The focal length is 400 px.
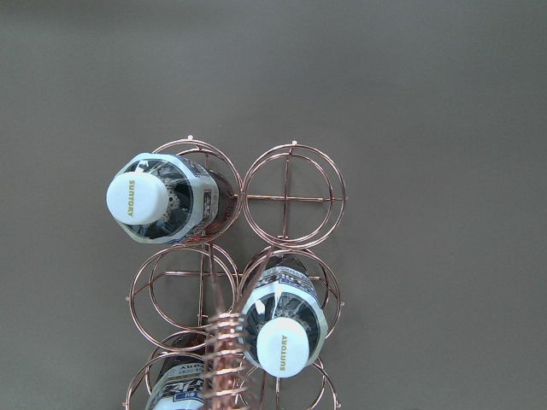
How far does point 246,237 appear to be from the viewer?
17.43 inches

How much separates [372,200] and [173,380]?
0.27 metres

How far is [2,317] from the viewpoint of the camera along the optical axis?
43.6cm

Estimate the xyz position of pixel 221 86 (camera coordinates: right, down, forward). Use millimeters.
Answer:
(-58, -134, 440)

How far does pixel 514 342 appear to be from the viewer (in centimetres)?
45.0

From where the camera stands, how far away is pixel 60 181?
436mm

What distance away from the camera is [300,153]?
44.4 cm

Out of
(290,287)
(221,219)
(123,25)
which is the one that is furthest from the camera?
(123,25)

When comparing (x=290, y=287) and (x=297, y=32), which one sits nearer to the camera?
(x=290, y=287)

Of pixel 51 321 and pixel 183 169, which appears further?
pixel 51 321

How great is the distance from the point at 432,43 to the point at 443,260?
24.3 centimetres

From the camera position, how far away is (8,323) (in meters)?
0.44

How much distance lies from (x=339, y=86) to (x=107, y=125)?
0.26m

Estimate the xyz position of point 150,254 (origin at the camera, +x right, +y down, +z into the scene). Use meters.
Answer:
(-0.136, 0.053, 0.441)

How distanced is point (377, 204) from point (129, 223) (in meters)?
0.29

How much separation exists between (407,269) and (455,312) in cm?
7.4

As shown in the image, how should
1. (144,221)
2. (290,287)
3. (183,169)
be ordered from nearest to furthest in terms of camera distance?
(144,221) → (183,169) → (290,287)

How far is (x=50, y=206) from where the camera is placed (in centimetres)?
43.6

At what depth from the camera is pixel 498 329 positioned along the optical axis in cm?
45.0

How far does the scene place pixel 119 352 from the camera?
44.0 centimetres

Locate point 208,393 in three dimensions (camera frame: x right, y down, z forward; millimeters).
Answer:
(-43, 123, 262)

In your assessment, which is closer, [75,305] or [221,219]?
[221,219]

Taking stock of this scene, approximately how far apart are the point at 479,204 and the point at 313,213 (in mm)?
188
